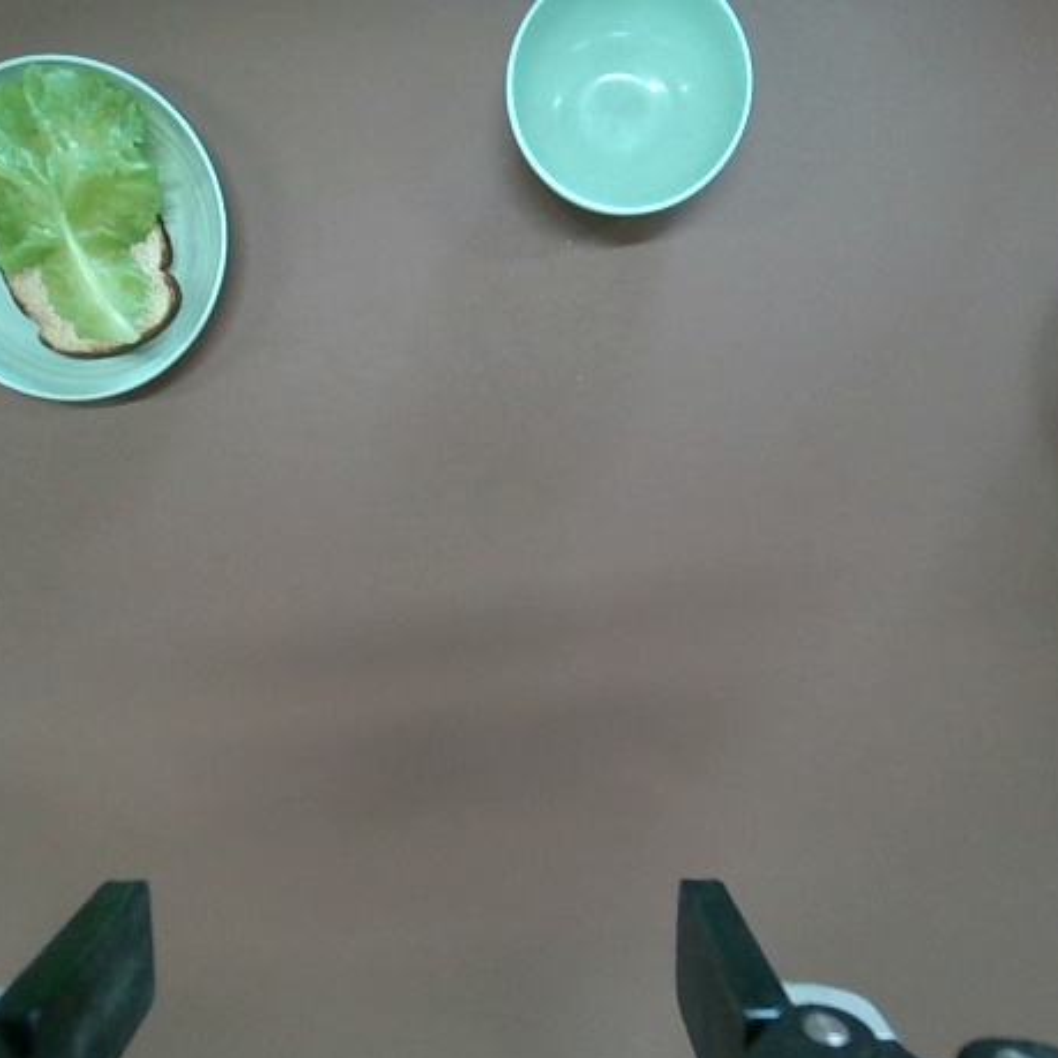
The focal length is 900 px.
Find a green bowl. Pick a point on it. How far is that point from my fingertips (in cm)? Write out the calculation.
Where the fingertips would meet: at (416, 901), depth ≈ 16.4 cm
Green bowl: at (628, 91), depth ≈ 52.4 cm
Forward = object depth - fingertip depth = 52.4 - 16.4 = 36.0 cm
Right of the fingertips ≈ 10.2 cm
Down from the fingertips ≈ -34.1 cm
Distance = sqrt(forward^2 + right^2 + down^2) = sqrt(36.0^2 + 10.2^2 + (-34.1)^2) = 50.6 cm
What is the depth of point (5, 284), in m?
0.549
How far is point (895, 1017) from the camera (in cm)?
62.1
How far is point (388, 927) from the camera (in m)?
0.620
